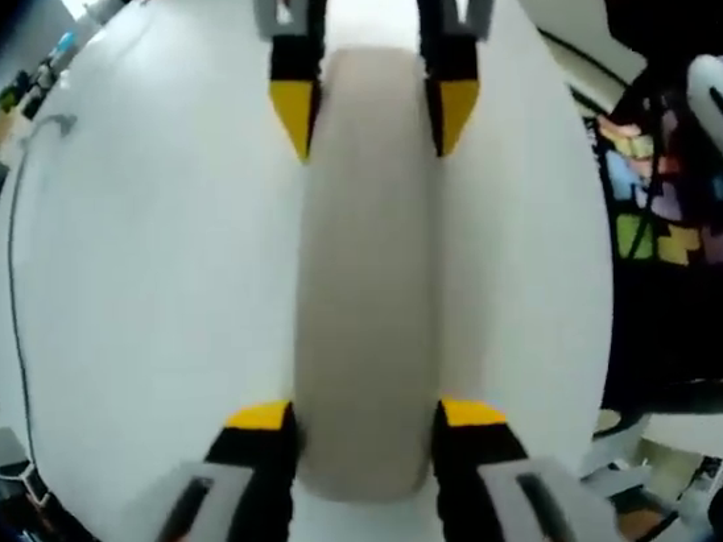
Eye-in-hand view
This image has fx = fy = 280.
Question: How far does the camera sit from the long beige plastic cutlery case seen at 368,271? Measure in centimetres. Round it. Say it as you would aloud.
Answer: ten centimetres

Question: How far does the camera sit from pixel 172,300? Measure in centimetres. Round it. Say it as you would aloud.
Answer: thirteen centimetres

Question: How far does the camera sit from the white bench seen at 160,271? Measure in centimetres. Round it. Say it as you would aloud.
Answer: thirteen centimetres

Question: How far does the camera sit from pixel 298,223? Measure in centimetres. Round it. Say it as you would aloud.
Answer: fourteen centimetres

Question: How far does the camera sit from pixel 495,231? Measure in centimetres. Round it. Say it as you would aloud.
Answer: fourteen centimetres

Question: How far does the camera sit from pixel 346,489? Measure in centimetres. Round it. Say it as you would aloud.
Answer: eight centimetres

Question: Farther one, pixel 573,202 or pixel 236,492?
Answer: pixel 573,202

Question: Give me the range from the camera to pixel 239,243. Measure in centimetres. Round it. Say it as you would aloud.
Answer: thirteen centimetres

